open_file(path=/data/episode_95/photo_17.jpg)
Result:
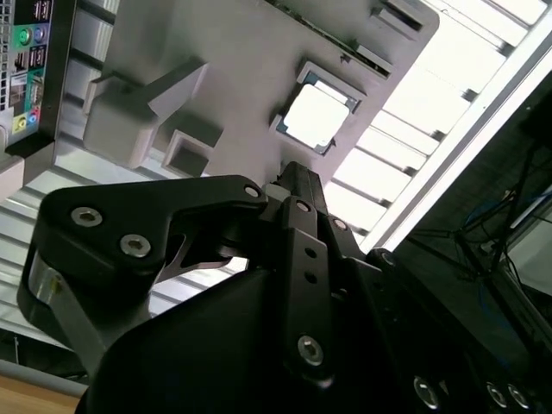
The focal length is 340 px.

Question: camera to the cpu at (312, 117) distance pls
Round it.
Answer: 11 inches

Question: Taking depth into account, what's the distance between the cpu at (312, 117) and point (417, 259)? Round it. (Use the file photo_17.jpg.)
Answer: 51 inches

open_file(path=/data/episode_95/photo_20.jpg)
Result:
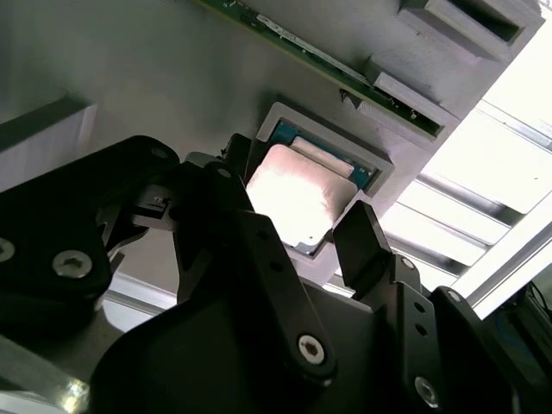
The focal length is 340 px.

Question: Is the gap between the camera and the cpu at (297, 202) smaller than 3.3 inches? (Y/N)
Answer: N

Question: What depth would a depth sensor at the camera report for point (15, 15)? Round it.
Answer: 5 inches

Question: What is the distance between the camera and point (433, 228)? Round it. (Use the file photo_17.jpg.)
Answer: 52 inches

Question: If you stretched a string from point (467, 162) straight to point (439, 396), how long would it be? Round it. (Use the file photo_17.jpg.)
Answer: 12 inches

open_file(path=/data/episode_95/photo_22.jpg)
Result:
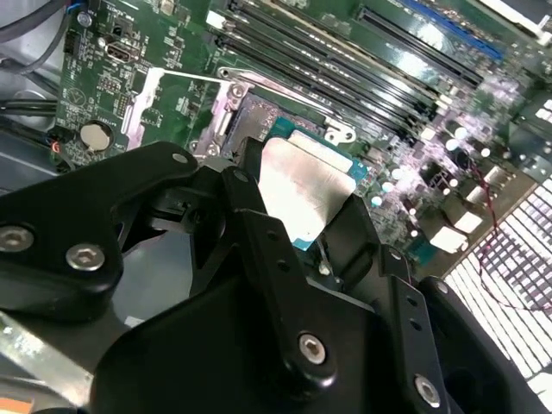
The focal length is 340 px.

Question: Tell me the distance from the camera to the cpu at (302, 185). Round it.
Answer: 6 inches

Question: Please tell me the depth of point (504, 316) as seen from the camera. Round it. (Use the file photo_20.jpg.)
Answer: 35 inches

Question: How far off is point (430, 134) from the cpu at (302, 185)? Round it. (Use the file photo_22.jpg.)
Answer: 5 inches

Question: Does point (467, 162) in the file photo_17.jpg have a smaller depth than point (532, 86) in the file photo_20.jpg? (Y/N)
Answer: N

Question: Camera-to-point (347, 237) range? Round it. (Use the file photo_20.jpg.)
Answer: 6 inches

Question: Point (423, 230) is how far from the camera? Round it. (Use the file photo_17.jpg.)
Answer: 53 inches

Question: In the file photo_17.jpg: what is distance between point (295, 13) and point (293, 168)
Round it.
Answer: 6 inches

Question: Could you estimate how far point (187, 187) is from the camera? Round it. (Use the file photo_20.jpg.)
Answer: 4 inches

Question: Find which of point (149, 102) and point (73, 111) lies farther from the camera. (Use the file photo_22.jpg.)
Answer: point (73, 111)

